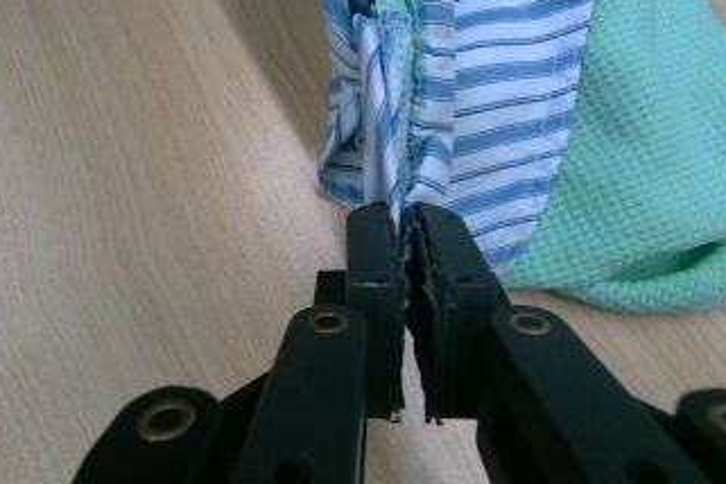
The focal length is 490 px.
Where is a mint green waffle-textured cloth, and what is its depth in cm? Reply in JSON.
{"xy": [693, 197], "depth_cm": 12.8}
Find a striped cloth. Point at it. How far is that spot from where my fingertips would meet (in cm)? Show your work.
Where the fingertips would meet: at (397, 240), depth ≈ 11.2 cm
Striped cloth: at (457, 16), depth ≈ 11.4 cm
Forward = object depth − fingertip depth = 11.4 − 11.2 = 0.2 cm
Right of the fingertips ≈ 1.4 cm
Down from the fingertips ≈ -5.2 cm
Straight-line distance = √(forward² + right² + down²) = √(0.2² + 1.4² + (-5.2)²) = 5.4 cm
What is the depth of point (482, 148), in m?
0.11
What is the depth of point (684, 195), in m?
0.13
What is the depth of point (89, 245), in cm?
12.9
